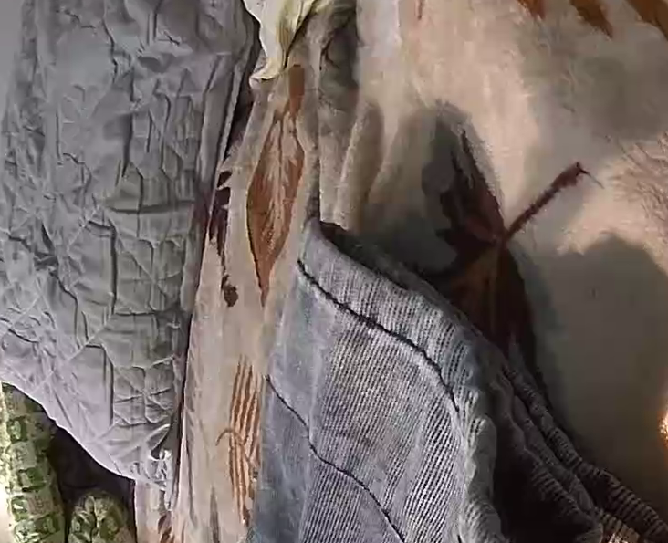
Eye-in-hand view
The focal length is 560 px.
1. I need to know which is nearer the camera, the point at (466,420) or the point at (578,530).
the point at (578,530)
2. Please determine whether the point at (381,342) is closer to the camera than the point at (254,157). Yes or no?
yes
3. Tell me: the point at (584,300) or the point at (103,215), which is nearer the camera?
the point at (584,300)
4. Need depth of the point at (280,32) from the camera.
approx. 398 millimetres
5. Not the pixel distance, the real one: how far is the point at (466,420) from the point at (103,215)?
approx. 458 millimetres
